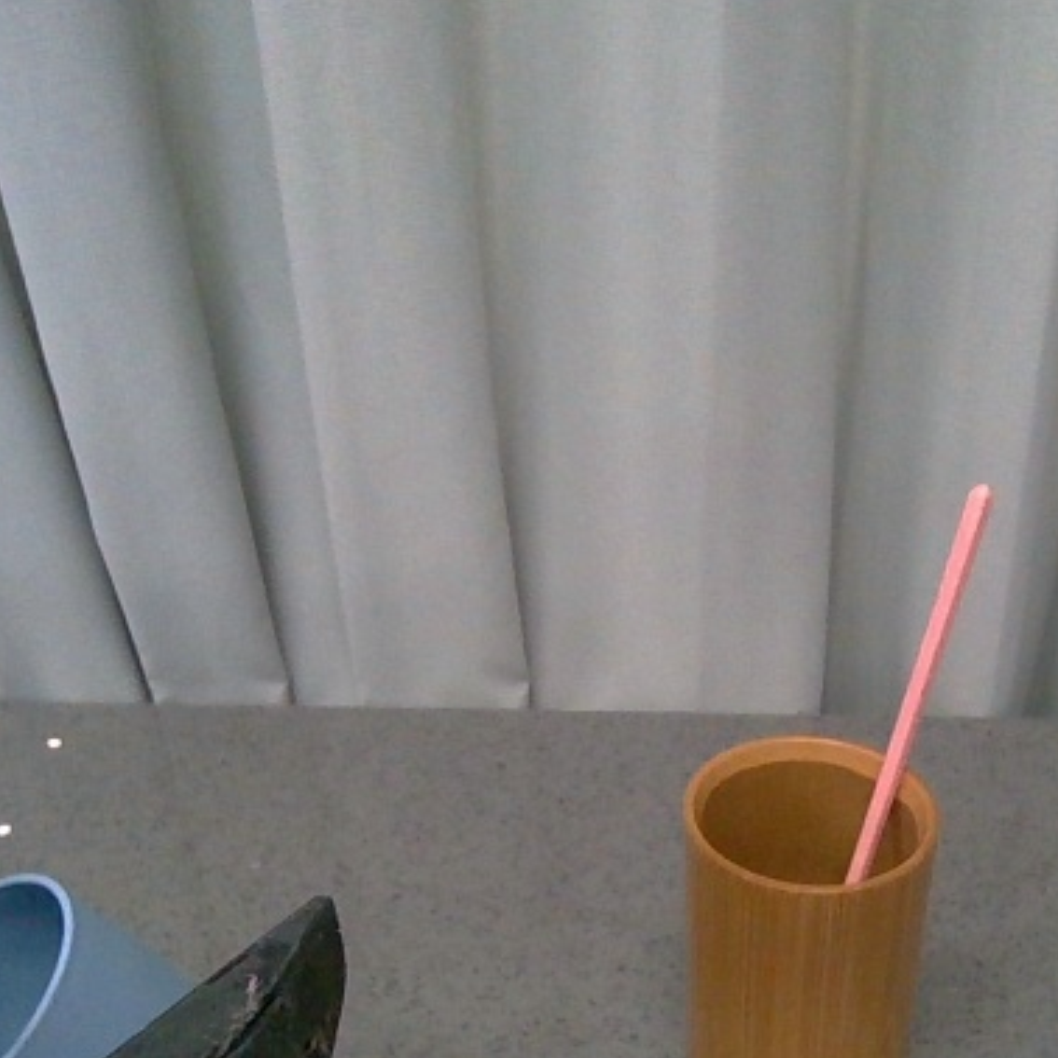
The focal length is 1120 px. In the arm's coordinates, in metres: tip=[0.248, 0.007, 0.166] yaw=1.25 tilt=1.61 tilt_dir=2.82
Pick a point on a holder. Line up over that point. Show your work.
Holder: at (810, 961)
Where the gripper would land: below the image
Error right in the image ≈ 0.024 m
Error up in the image ≈ 0.186 m
Image right, in the arm's axes = (cos(yaw), sin(yaw)) = (cos(1.25), sin(1.25)) = (0.315, 0.949)
Image up, in the arm's axes = (-sin(yaw), cos(yaw)) = (-0.949, 0.315)
Move = error right × image right + error up × image up = 0.024 × (0.315, 0.949) + 0.186 × (-0.949, 0.315) = (-0.169, 0.081) m
Goal = tip + move = (0.248, 0.007) + (-0.169, 0.081) = (0.079, 0.088) m
Length of the move = √((-0.169)² + 0.081²) = 0.187 m
Lined up before the move (within 0.02 m)? 0.187 ≥ 0.02, so no
